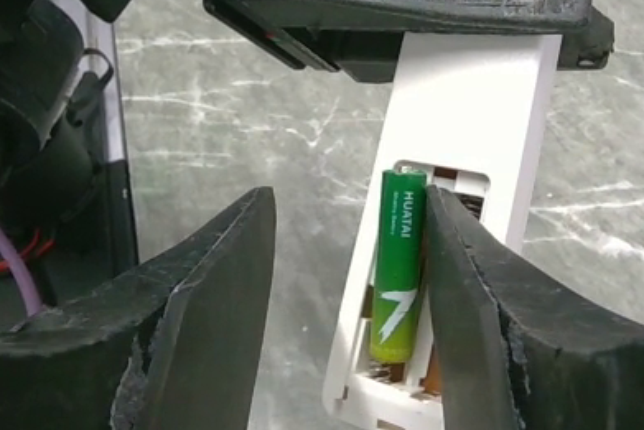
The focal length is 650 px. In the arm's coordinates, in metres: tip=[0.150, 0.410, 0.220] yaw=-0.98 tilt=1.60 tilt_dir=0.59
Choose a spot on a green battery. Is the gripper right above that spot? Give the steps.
Green battery: at (397, 271)
Going straight down, the gripper lands at: (351, 222)
Error right in the image ≈ 0.011 m
Error up in the image ≈ -0.016 m
Image right, in the arm's axes = (cos(yaw), sin(yaw)) = (cos(-0.98), sin(-0.98)) = (0.557, -0.830)
Image up, in the arm's axes = (-sin(yaw), cos(yaw)) = (0.830, 0.557)
Move = error right * image right + error up * image up = 0.011 * (0.557, -0.830) + (-0.016) * (0.830, 0.557) = (-0.007, -0.018) m
Goal = tip + move = (0.150, 0.410) + (-0.007, -0.018) = (0.143, 0.392) m
Length of the move = sqrt((-0.007)^2 + (-0.018)^2) = 0.019 m
Lined up (within 0.02 m)? 0.019 < 0.02, so yes
